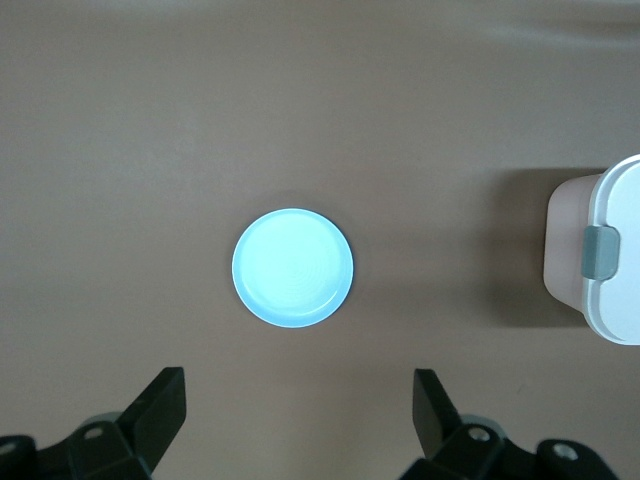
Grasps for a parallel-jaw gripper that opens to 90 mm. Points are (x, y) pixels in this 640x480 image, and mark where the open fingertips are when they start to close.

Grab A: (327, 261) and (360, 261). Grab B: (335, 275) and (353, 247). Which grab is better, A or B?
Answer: A

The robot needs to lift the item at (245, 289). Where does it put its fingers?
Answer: [[296, 303], [305, 331]]

